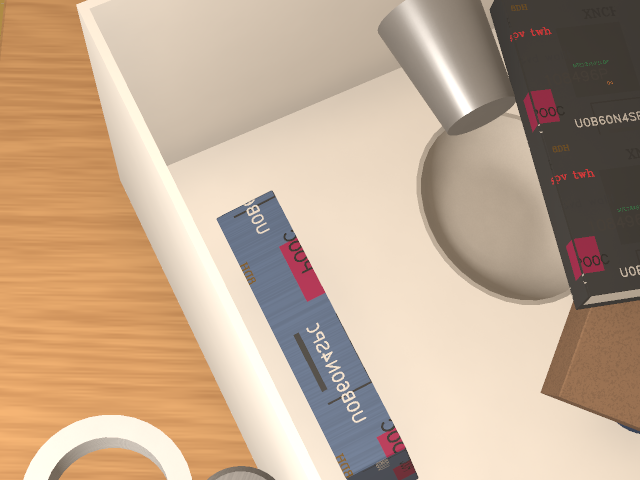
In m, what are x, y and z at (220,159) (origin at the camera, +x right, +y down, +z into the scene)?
(-0.067, -0.054, 1.046)

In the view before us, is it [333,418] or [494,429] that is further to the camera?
[494,429]

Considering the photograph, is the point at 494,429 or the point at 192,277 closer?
the point at 192,277

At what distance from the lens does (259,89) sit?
3.310ft

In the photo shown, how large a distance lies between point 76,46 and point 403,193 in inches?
9.97

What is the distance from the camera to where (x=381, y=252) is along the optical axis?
1020mm

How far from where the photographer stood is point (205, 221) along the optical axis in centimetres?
102.8

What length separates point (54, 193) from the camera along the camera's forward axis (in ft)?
3.405

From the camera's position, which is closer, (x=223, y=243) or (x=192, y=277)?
(x=192, y=277)

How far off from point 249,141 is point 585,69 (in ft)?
0.818

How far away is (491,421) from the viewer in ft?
3.198

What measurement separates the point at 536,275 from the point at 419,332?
91 millimetres

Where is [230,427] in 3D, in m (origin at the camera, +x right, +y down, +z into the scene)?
(-0.056, 0.118, 0.975)

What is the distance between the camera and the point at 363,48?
1.025 metres

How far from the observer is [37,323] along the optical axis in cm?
100.1

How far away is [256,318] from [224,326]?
0.194 metres

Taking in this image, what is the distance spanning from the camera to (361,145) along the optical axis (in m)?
1.051
